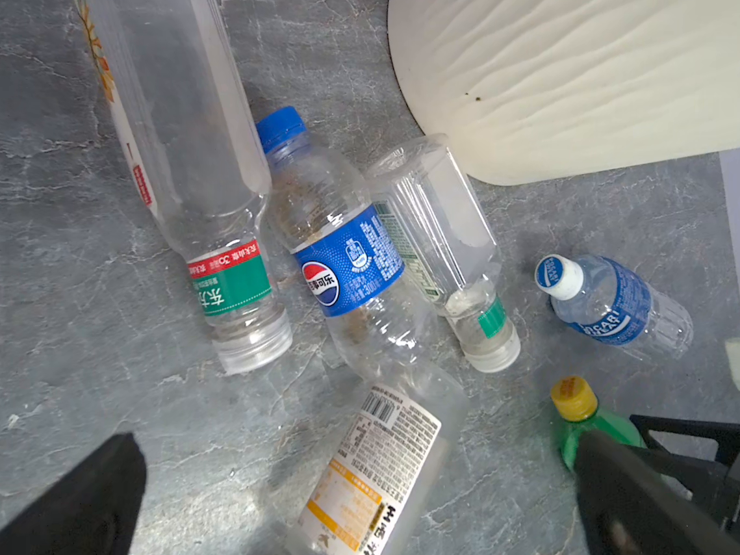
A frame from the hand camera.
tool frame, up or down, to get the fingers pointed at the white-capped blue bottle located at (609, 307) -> down
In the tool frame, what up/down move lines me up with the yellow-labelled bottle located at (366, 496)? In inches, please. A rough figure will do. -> down: 6
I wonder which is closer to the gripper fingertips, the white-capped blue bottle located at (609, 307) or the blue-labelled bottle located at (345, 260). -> blue-labelled bottle
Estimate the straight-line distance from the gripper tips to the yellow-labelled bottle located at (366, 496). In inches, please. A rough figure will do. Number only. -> 7
